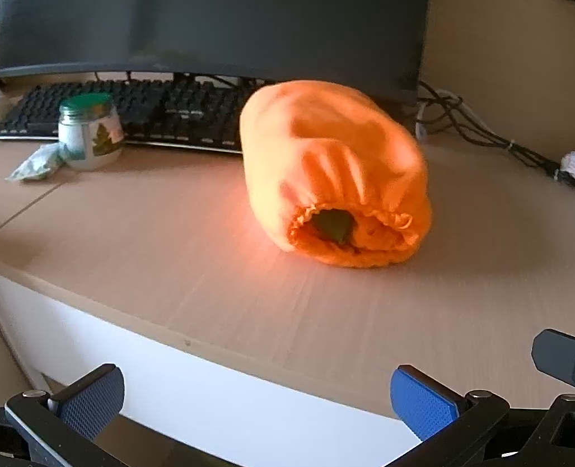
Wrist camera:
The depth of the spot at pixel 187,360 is 10.4 inches.
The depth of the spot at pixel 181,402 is 11.7 inches.
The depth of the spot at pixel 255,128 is 14.5 inches.
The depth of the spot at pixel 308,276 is 12.7 inches.
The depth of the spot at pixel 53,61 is 22.1 inches.
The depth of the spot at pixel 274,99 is 16.1 inches.
